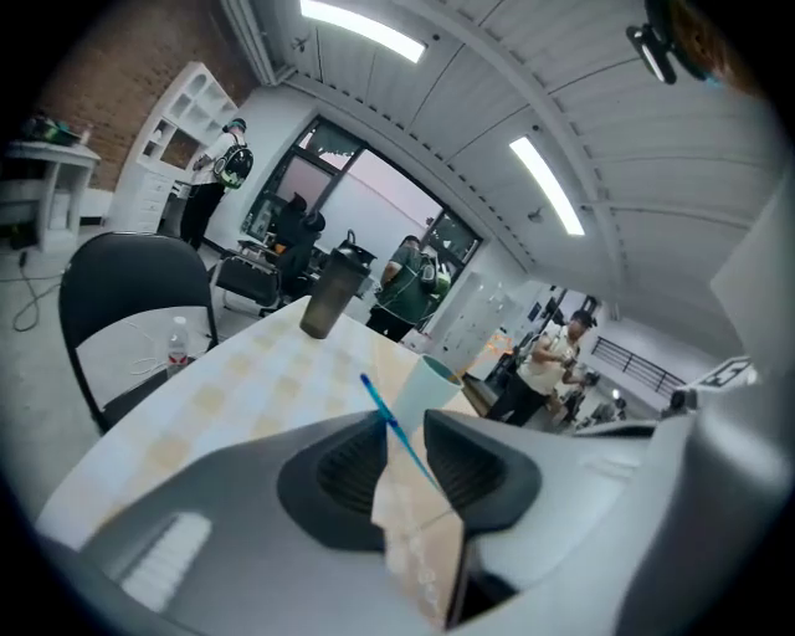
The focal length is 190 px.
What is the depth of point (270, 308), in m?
1.643
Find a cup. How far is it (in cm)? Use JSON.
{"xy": [431, 385], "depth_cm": 24.5}
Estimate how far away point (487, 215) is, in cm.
278.8
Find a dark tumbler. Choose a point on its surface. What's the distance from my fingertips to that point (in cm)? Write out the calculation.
Where the fingertips would meet: pixel (414, 402), depth: about 11.0 cm
Dark tumbler: pixel (343, 275), depth: about 35.3 cm
Ahead = object depth - fingertip depth = 35.3 - 11.0 = 24.3 cm
Right of the fingertips: about -12.3 cm
Down from the fingertips: about -13.5 cm
Straight-line distance = sqrt(ahead^2 + right^2 + down^2) = sqrt(24.3^2 + (-12.3)^2 + (-13.5)^2) = 30.4 cm
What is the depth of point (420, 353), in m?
3.137
